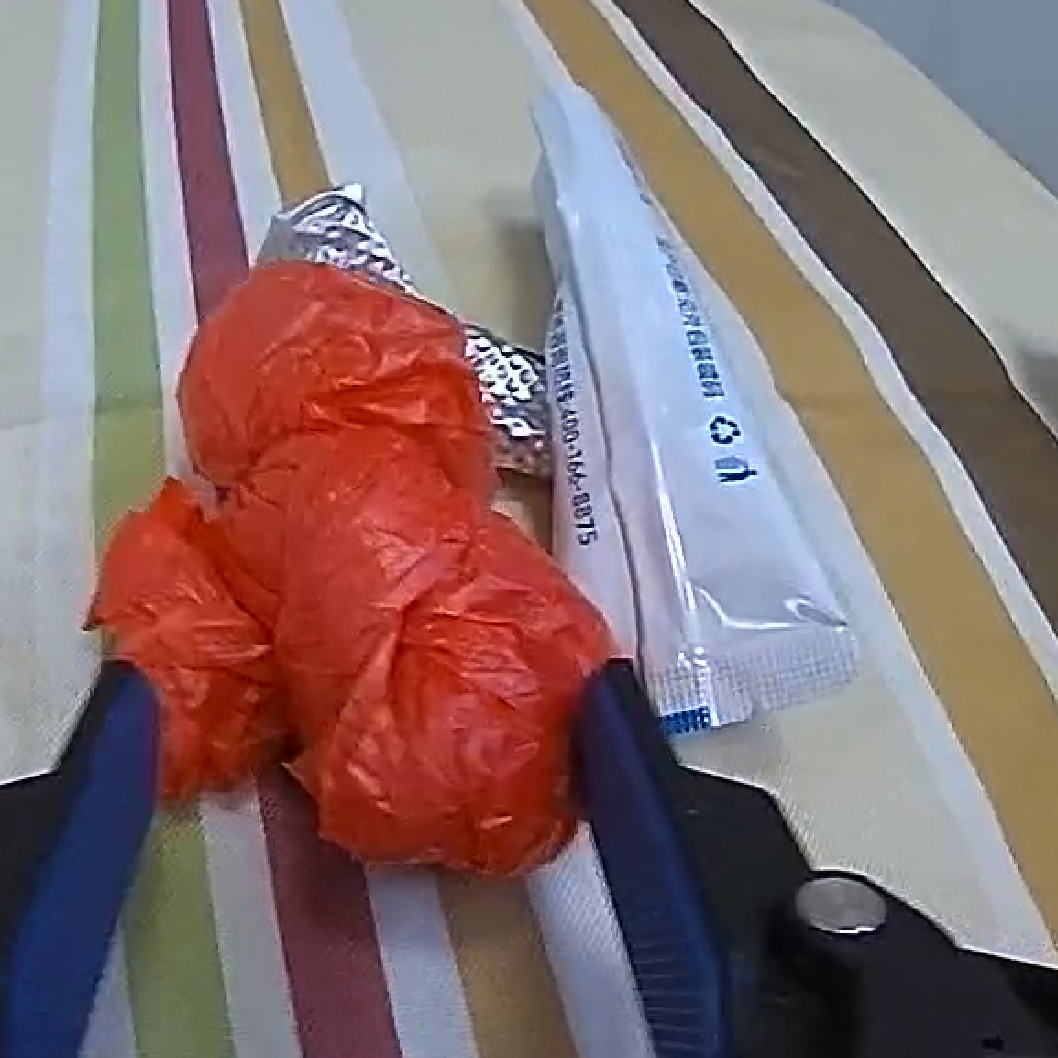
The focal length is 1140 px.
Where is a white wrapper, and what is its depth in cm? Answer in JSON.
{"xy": [699, 563], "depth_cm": 14.8}
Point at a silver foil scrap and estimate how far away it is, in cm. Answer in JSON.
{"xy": [516, 374], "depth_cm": 18.4}
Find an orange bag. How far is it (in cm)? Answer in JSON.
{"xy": [352, 606], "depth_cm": 12.2}
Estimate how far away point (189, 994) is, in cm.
12.5
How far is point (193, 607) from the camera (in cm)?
13.6
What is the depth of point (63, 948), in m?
0.082
